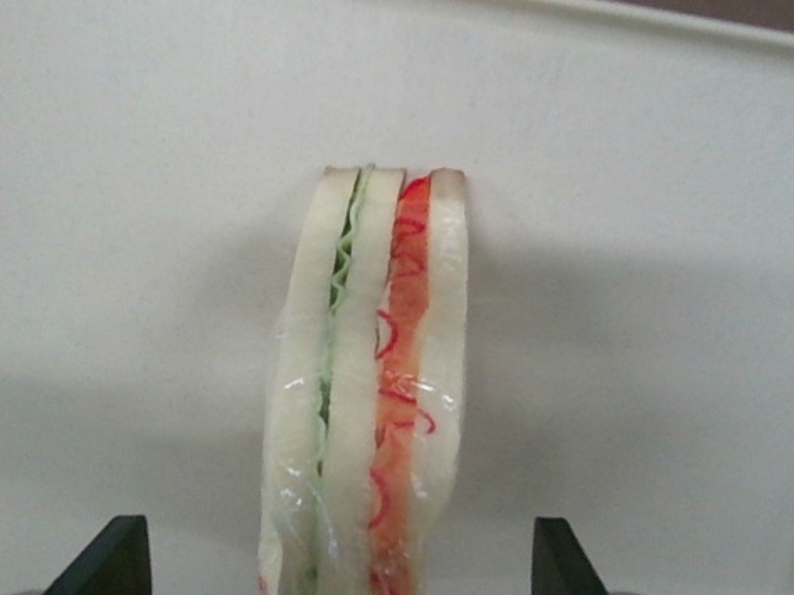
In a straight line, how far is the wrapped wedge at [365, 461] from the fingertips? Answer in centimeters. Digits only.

2.5

